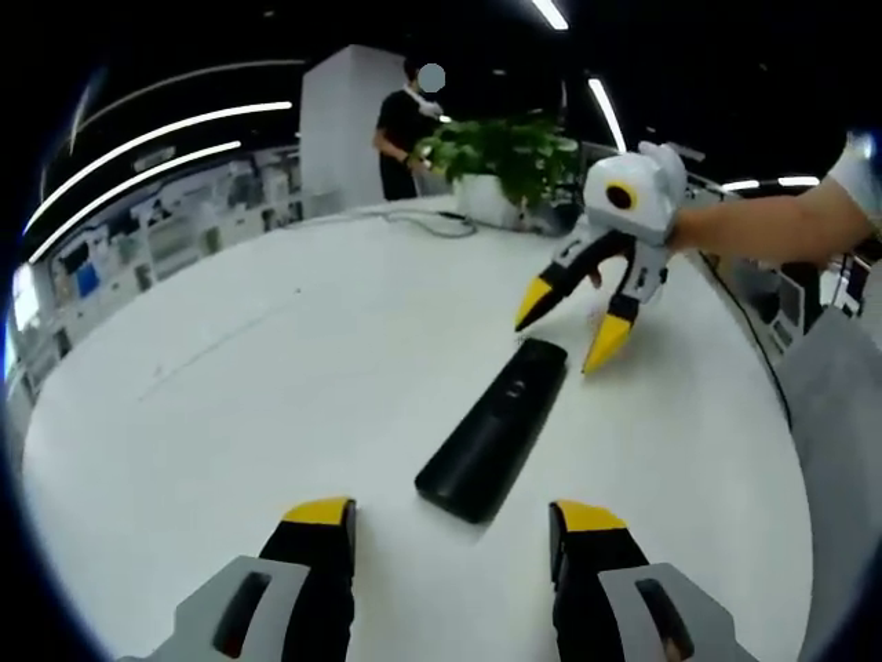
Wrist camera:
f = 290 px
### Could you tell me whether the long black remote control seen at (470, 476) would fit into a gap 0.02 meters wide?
Nope.

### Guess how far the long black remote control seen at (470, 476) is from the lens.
Looks like 13.3 centimeters.

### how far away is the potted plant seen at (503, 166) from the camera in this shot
I'd say 51.6 centimeters.

